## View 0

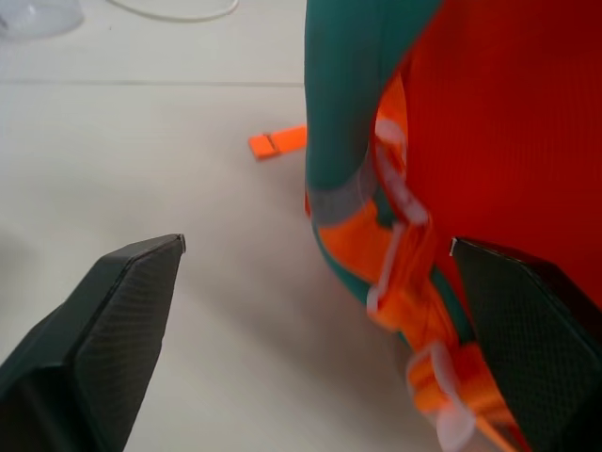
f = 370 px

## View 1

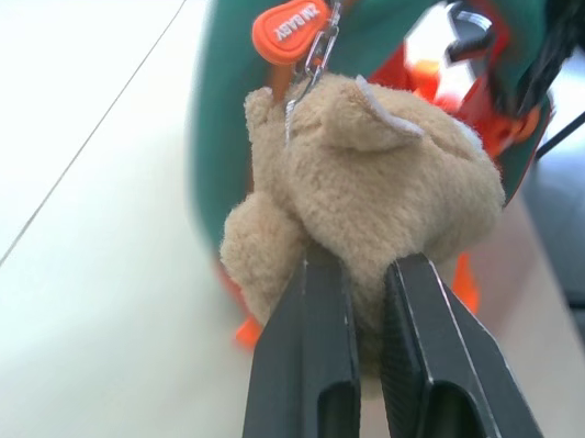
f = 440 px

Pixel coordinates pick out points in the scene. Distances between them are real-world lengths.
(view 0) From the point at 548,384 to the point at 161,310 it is 3.1 inches.
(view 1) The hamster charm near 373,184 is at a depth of 3.3 inches.
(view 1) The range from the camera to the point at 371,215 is 3.2 inches.
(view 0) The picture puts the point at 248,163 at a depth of 9.5 inches.
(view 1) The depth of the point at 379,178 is 3.3 inches.
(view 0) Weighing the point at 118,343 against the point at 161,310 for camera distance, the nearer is the point at 118,343.
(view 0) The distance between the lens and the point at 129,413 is 2.7 inches.
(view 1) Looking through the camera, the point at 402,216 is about 3.3 inches away.
